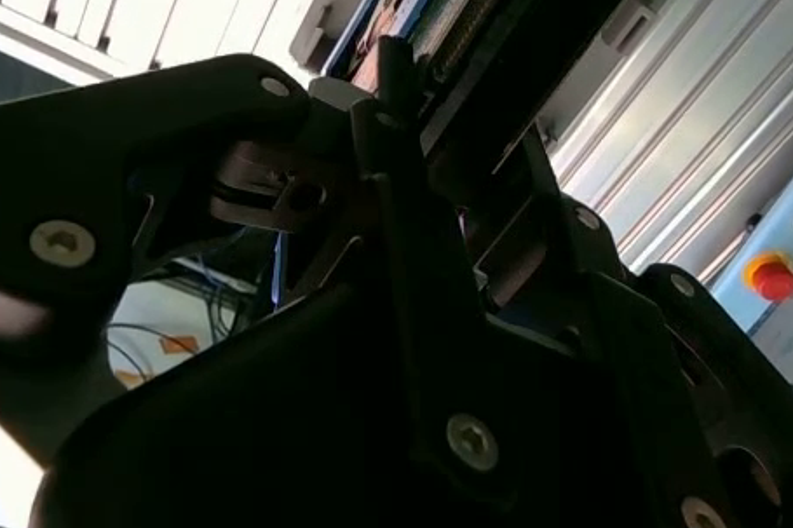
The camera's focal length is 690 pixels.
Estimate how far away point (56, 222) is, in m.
0.072
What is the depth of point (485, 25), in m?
0.126
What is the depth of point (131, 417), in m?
0.061
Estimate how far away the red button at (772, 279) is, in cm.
50.2
